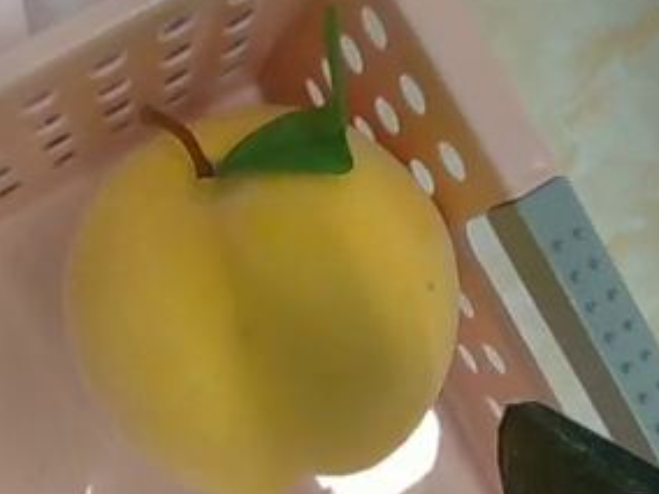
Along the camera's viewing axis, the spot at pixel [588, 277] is 16.8 cm out.
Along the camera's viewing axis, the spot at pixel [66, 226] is 23.0 cm out.
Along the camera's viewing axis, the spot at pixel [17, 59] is 15.7 cm out.
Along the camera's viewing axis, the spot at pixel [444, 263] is 17.6 cm out.
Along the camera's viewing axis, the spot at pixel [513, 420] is 15.0 cm out.
